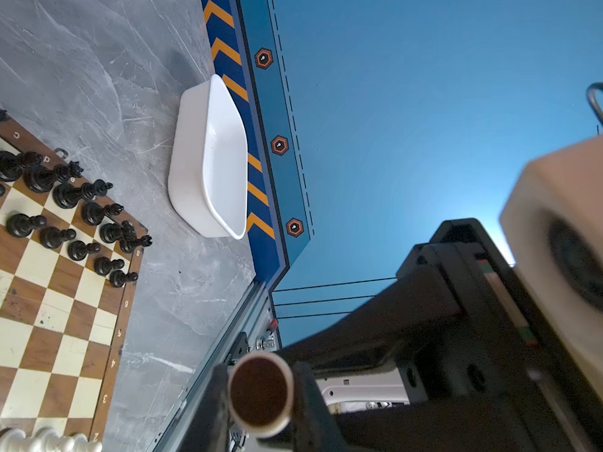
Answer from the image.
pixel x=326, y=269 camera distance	80.9 centimeters
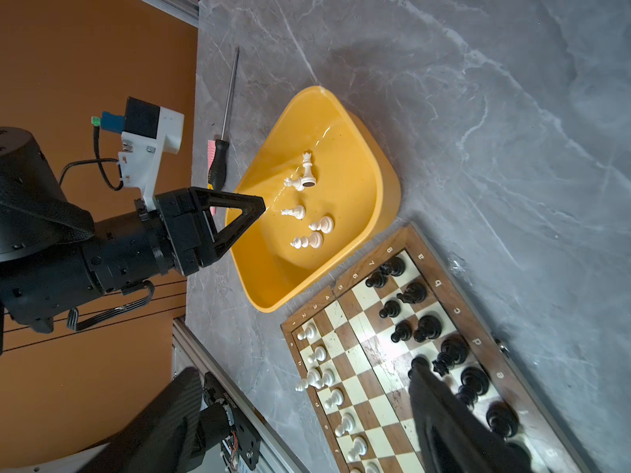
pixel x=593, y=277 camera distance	19.1 centimeters
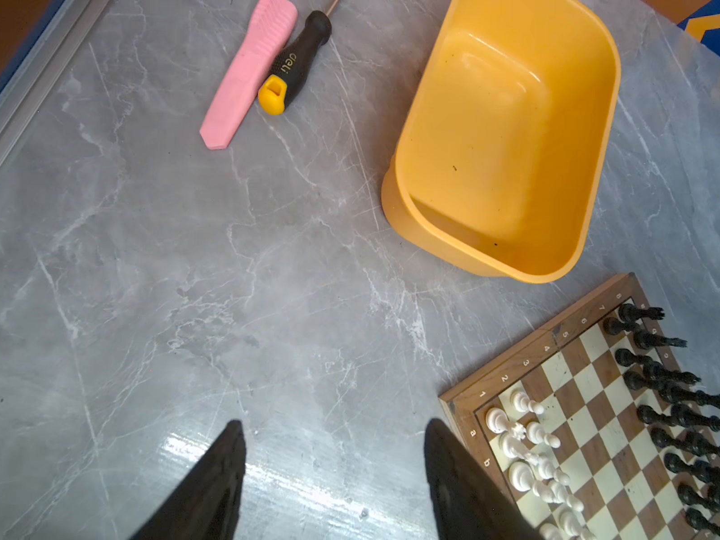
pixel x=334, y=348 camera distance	25.2 centimeters
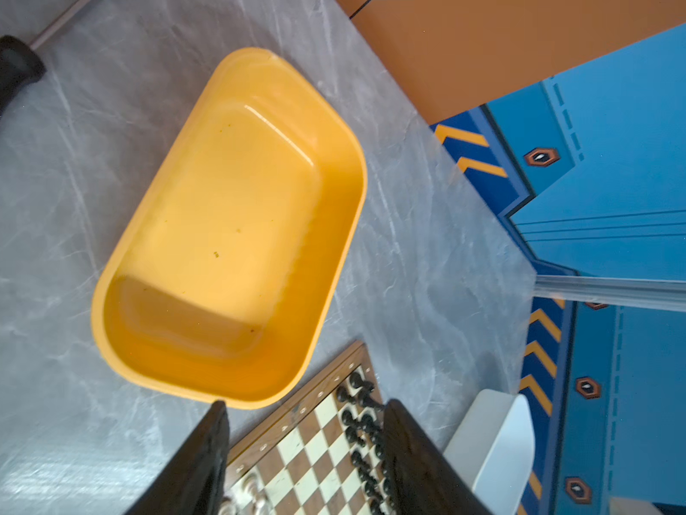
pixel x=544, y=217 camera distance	63.7 centimeters
